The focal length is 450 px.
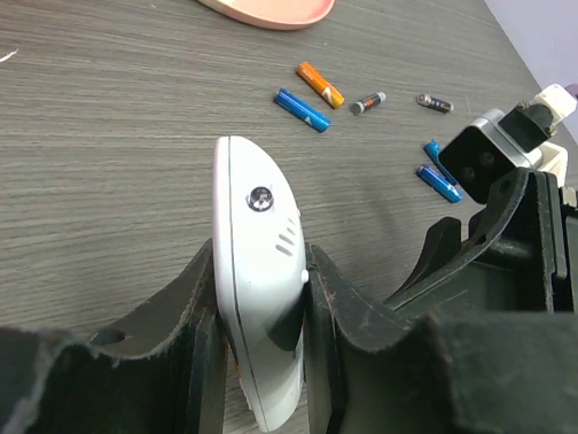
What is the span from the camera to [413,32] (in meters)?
0.49

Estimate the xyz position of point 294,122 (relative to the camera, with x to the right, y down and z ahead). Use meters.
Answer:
(0.003, -0.066, 0.313)

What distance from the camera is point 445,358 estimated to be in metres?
0.04

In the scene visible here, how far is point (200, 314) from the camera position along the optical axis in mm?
93

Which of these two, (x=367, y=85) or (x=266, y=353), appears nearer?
(x=266, y=353)

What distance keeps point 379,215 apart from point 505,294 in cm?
13.6

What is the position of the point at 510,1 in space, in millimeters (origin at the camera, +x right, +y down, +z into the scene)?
(348, -337, 696)

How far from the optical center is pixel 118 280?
19.7 centimetres

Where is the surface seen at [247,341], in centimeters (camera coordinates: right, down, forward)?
(-1.0, 2.9, 10.5)

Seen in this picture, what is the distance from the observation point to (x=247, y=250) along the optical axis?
0.300 ft

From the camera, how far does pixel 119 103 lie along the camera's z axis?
0.24 metres

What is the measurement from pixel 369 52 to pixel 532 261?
29.3cm

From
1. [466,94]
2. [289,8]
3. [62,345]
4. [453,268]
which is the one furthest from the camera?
[466,94]

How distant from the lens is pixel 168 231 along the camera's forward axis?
22.2 centimetres

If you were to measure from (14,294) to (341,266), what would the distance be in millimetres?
172

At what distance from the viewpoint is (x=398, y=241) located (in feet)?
1.03

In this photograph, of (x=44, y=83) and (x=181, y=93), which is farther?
(x=181, y=93)

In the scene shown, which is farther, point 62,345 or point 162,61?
point 162,61

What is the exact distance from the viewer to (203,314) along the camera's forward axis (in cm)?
9.5

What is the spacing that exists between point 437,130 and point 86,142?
12.38 inches

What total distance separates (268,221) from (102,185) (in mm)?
148

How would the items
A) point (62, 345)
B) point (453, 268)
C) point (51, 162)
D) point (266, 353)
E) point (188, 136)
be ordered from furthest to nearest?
point (188, 136)
point (51, 162)
point (453, 268)
point (266, 353)
point (62, 345)

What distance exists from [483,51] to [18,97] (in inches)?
22.16
